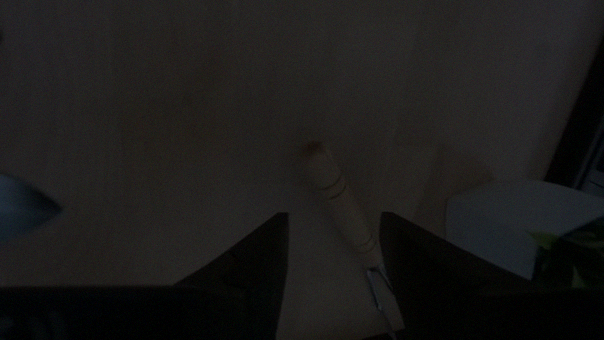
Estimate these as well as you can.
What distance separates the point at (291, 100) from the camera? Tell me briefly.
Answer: 149 millimetres from the camera.
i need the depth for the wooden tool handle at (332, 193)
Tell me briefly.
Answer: 174 millimetres from the camera.
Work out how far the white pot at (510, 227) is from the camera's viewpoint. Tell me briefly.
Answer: Depth: 161 millimetres.
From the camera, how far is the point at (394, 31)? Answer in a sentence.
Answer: It's about 159 millimetres away.
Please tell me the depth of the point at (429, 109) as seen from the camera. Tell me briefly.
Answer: Looks like 183 millimetres.
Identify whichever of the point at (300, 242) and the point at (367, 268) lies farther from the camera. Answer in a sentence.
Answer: The point at (367, 268) is the farther one.
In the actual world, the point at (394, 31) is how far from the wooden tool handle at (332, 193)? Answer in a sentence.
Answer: The distance is about 92 millimetres.
